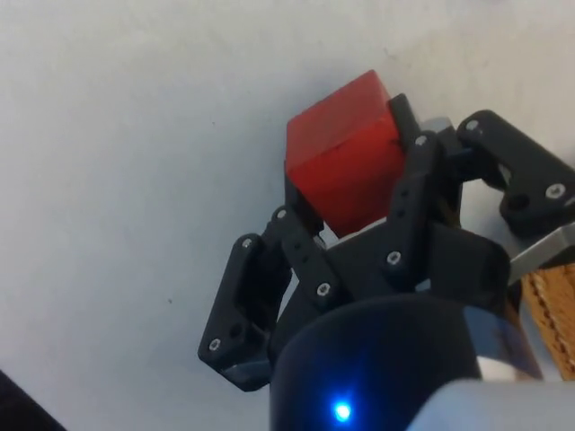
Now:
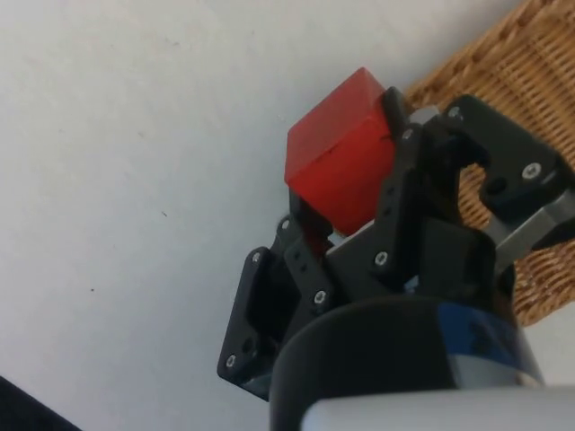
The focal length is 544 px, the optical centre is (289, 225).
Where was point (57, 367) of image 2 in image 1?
[86, 378]
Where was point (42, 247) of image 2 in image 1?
[131, 246]
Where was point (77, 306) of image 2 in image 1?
[143, 316]
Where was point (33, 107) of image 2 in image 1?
[193, 90]
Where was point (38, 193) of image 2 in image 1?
[153, 186]
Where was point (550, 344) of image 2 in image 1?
out of view
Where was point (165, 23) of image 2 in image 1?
[393, 32]
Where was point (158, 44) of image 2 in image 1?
[374, 53]
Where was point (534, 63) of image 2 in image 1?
out of view
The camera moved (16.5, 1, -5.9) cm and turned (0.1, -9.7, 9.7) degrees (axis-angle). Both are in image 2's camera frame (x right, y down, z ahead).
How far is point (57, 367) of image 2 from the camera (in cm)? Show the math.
In image 1: (86, 378)
Lens distortion: small
Corrected for the turn = (86, 378) rotated by (-0.1, 9.7, -9.7) degrees = (212, 396)
Shift in x = 212 - 57 = 155 px
Pixels from centre = 212 - 289 = -77 px
Depth = (focal length × move right - pixels from centre × move ahead) / shift = (544 × 16.5 - (-77) × (-5.9)) / 155 = (8976 - 454.3) / 155 = 8521.7 / 155 = 55.0 cm
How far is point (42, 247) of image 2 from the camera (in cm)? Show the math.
In image 1: (131, 246)
Lens distortion: small
Corrected for the turn = (131, 246) rotated by (-0.1, 9.7, -9.7) degrees = (232, 264)
Shift in x = 232 - 42 = 190 px
Pixels from centre = 232 - 289 = -57 px
Depth = (focal length × move right - pixels from centre × move ahead) / shift = (544 × 16.5 - (-57) × (-5.9)) / 190 = (8976 - 336.3) / 190 = 8639.7 / 190 = 45.5 cm
